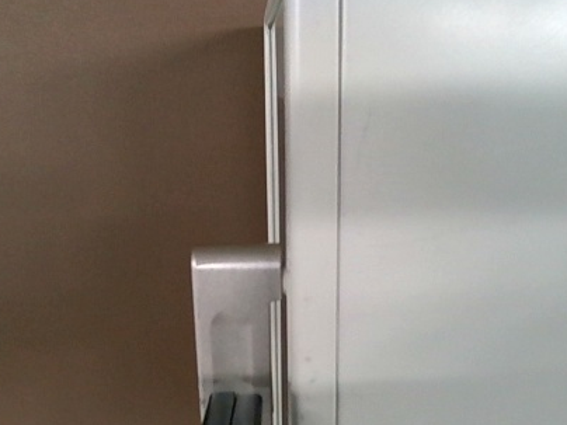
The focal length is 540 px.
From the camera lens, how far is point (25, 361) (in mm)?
356

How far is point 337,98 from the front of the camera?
0.127 m

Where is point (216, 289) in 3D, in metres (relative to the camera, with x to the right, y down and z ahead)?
(-0.019, 0.022, 0.156)

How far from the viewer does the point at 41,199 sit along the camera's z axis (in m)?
0.333

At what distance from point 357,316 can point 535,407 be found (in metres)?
0.060

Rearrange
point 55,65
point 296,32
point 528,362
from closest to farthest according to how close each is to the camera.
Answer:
point 296,32, point 528,362, point 55,65

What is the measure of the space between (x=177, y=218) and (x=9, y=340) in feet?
0.462

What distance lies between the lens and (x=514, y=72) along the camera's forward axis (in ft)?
0.422

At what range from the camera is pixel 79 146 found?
32.8 centimetres

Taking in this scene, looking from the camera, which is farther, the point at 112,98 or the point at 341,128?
the point at 112,98

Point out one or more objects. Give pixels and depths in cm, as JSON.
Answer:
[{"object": "silver bar handle", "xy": [233, 313], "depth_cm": 15.7}]

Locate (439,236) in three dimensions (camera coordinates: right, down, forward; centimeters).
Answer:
(3.9, 0.6, 13.7)

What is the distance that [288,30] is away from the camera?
12.5 cm

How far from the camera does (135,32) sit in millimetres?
316

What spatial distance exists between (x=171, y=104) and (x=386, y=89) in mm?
222

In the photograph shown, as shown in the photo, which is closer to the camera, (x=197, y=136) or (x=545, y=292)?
(x=545, y=292)

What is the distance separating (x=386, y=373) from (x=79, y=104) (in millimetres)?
256

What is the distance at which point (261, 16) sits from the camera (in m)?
0.319
